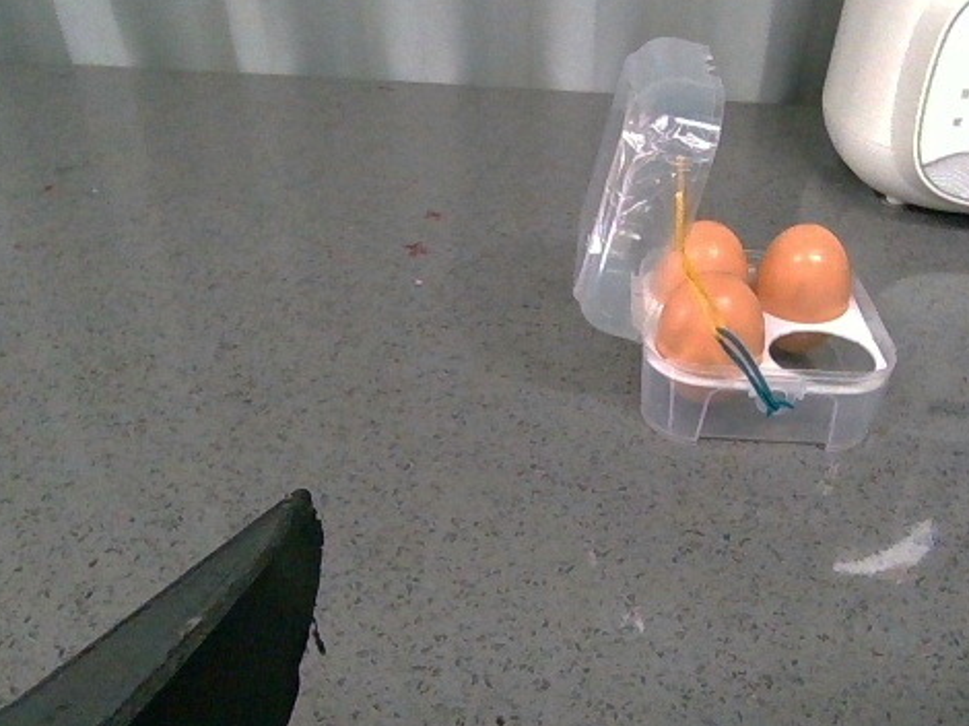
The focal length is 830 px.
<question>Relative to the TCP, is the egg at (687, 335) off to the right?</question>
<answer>yes</answer>
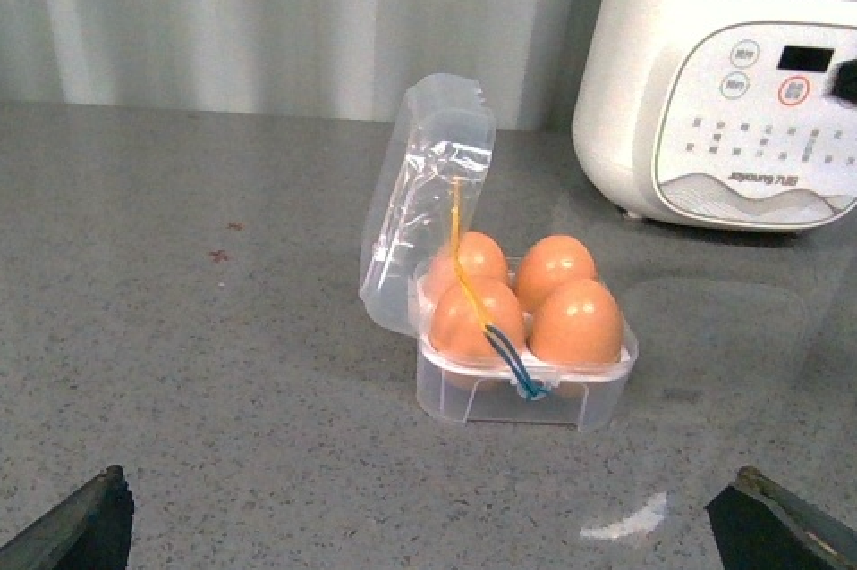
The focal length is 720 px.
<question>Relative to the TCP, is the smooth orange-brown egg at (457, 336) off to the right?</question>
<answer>yes</answer>
